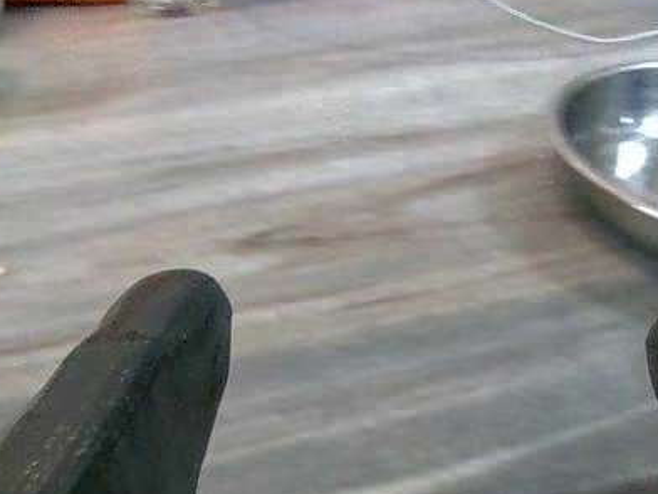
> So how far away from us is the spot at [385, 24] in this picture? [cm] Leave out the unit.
45.2
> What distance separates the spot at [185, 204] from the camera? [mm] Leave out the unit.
276
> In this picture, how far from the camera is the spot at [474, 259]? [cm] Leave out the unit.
23.4
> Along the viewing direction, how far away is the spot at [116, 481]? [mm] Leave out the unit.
66
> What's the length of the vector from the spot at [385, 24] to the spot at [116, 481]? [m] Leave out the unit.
0.426
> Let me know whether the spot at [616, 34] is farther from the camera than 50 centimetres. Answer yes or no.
no
